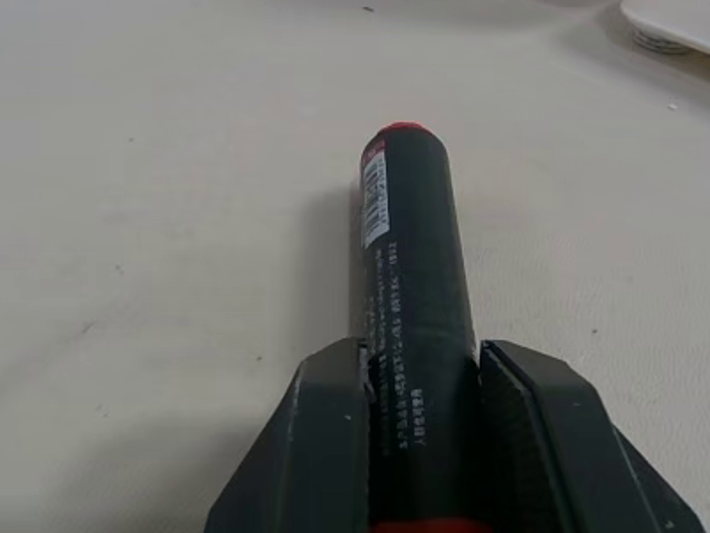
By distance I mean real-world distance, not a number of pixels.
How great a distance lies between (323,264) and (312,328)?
0.057ft

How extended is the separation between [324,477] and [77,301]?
0.291 feet

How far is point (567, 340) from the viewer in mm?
126

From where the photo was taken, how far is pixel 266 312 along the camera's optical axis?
13.4cm

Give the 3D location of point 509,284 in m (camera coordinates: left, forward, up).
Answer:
(-0.030, 0.136, -0.004)

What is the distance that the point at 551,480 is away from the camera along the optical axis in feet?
0.206

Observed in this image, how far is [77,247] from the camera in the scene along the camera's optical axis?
5.82 inches

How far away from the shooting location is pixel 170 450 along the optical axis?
0.362 feet

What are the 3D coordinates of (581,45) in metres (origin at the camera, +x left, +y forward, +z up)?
(-0.072, 0.224, 0.070)

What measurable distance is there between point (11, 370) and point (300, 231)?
62 mm

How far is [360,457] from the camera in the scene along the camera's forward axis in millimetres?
66

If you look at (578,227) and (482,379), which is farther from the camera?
(578,227)

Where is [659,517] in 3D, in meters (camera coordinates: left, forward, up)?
(-0.028, 0.060, -0.023)

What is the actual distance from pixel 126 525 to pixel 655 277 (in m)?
0.107

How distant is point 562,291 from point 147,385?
79mm

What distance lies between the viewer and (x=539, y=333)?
0.417ft

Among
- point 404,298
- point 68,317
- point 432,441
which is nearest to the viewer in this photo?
point 432,441

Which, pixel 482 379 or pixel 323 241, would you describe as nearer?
pixel 482 379

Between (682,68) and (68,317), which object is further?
(682,68)

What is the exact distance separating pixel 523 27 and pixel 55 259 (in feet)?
0.544

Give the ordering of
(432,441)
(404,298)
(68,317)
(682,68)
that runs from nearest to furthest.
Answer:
(432,441) → (404,298) → (68,317) → (682,68)

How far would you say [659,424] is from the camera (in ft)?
0.367

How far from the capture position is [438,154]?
13.5 cm
